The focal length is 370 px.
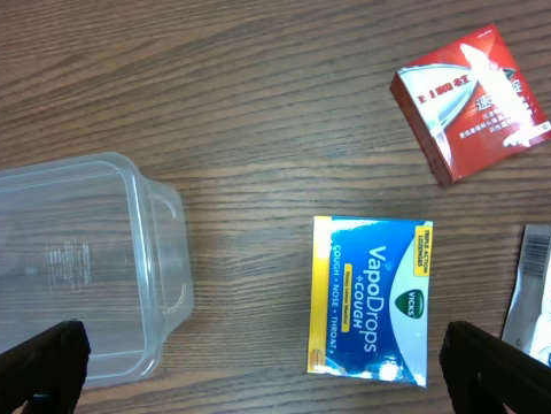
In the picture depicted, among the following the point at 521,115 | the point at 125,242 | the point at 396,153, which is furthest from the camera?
the point at 125,242

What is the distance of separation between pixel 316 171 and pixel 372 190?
0.046 metres

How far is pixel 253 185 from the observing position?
0.998 feet

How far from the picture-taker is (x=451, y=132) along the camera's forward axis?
257 mm

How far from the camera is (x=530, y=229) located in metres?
0.268

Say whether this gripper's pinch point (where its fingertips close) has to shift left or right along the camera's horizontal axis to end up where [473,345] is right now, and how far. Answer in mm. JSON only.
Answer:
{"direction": "right", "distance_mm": 48}

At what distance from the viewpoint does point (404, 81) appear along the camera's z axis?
26.3cm

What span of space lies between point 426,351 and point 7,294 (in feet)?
1.163

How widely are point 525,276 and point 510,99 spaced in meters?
0.121

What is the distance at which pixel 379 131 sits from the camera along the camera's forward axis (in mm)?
294

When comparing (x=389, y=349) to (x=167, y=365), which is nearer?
(x=389, y=349)

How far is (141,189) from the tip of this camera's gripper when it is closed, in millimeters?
146

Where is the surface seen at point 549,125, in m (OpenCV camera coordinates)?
(0.178, -0.053, 0.248)

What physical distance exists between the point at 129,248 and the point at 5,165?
0.148 meters

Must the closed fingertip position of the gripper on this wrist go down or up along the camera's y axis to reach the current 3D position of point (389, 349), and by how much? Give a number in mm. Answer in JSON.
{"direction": "down", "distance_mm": 63}

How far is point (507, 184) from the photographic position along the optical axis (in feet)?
0.921

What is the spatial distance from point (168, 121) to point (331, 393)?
258 millimetres

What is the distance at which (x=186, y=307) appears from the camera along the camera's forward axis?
0.957ft

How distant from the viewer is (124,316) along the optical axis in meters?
0.313

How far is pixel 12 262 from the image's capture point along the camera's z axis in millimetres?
328

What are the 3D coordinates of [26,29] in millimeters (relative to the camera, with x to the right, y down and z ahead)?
(-234, -167, 336)

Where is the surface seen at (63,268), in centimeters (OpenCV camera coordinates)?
(-18.8, 5.5, 32.1)

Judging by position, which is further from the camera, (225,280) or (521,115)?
(225,280)

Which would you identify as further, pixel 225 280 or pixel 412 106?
pixel 225 280

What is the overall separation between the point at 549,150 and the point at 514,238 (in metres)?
0.069

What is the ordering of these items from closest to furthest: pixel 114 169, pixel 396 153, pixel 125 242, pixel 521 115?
pixel 114 169 → pixel 521 115 → pixel 396 153 → pixel 125 242

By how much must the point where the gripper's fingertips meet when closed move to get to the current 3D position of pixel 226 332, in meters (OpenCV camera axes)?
(-0.036, 0.068, 0.207)
